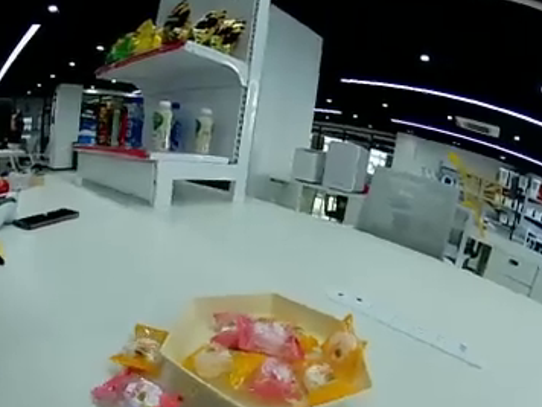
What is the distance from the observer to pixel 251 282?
50.5 cm

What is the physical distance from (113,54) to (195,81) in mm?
413

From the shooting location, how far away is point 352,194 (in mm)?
2521

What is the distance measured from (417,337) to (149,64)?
1.185 m

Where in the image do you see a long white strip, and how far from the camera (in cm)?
(410, 333), 42.3 cm

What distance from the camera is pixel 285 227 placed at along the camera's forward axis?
0.935 metres

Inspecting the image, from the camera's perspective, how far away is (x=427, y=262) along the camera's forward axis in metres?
0.871

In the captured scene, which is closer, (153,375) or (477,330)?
(153,375)

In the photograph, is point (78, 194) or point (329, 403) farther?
point (78, 194)

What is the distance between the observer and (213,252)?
62.3 centimetres

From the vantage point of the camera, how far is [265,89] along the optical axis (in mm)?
2921

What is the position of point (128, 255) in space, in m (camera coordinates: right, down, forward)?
(-0.254, 0.088, 0.529)

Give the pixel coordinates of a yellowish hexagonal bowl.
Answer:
[232,403]

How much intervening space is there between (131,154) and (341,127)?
602.3 centimetres

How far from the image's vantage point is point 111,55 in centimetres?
120.2

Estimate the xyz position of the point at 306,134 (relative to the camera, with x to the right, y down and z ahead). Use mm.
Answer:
(420, -791, 3623)

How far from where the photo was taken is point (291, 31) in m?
3.121

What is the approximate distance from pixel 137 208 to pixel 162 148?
0.809 ft

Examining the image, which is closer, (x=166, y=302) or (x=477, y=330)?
(x=166, y=302)
